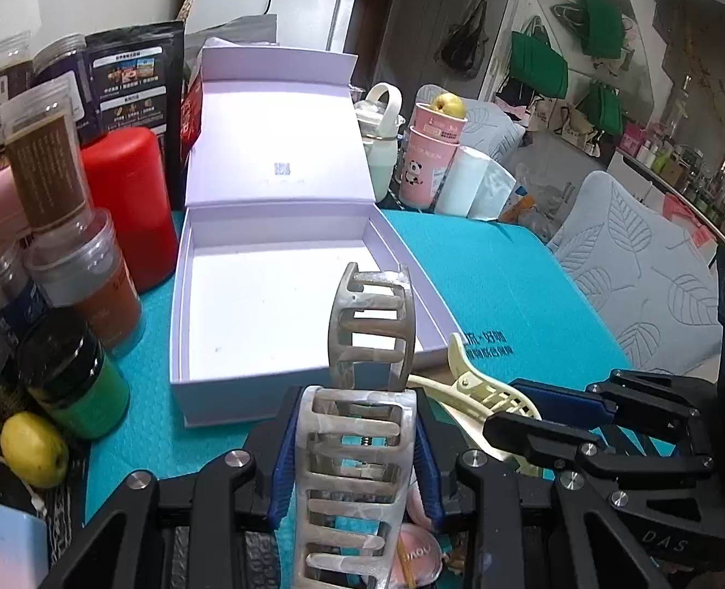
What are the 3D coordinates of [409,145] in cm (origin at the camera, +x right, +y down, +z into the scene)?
(7.8, -24.7, 51.1)

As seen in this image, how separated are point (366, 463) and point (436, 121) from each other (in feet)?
1.62

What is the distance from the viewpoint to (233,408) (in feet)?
0.69

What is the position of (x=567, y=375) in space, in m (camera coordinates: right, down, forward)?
(0.244, 0.093, 0.334)

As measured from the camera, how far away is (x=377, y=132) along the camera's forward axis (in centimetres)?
43.5

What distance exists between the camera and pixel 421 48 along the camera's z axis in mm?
2359

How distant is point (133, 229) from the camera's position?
24.6cm

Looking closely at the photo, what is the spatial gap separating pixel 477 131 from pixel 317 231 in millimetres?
582

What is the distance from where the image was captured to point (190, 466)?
0.19 meters

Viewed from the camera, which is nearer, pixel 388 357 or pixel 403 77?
pixel 388 357

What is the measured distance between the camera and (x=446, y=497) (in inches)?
2.65

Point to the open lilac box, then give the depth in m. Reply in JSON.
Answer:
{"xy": [207, 392], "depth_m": 0.190}

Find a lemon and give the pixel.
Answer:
(33, 450)

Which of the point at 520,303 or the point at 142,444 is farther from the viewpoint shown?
the point at 520,303

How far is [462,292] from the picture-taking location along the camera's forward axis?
400 mm

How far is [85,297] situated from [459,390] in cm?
25.4

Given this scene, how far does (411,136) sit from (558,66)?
6.025ft

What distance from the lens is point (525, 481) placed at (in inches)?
2.76

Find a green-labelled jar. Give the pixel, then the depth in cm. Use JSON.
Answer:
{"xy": [76, 387], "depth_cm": 14.8}

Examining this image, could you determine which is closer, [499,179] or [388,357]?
[388,357]

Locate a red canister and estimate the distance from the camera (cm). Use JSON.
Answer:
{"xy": [134, 213], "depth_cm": 24.0}
